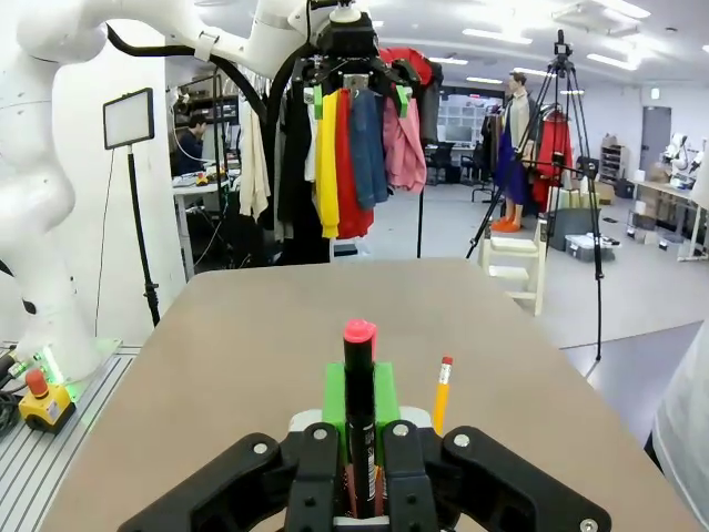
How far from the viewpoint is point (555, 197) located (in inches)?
146.19

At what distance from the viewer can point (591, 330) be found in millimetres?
2283

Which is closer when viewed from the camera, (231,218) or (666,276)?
(231,218)

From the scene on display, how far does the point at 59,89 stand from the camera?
1057mm

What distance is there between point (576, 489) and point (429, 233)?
13.079 feet

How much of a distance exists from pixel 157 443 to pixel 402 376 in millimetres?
298

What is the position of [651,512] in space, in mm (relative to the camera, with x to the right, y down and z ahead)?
(269, 220, 239)

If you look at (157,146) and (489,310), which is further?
(157,146)

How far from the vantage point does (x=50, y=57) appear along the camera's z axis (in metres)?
0.487

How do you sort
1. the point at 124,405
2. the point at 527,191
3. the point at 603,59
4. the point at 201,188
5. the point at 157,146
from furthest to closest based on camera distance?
the point at 603,59 → the point at 527,191 → the point at 201,188 → the point at 157,146 → the point at 124,405

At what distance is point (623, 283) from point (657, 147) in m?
3.849

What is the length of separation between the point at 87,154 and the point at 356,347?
1.589m

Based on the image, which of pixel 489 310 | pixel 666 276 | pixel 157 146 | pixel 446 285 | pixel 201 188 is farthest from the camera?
pixel 666 276

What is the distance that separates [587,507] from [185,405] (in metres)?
0.450

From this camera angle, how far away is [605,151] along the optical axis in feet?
18.030

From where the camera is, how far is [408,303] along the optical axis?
67.1cm

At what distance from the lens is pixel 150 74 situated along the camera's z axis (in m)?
1.542

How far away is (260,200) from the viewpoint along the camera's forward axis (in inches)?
70.61

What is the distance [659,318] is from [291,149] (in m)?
2.776

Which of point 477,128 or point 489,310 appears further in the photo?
point 477,128

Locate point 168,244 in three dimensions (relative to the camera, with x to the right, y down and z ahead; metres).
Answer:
(-0.922, -0.111, 1.850)

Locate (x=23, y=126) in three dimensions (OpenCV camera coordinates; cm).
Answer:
(-56.6, -24.4, 49.1)

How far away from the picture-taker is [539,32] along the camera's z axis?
4.280 metres
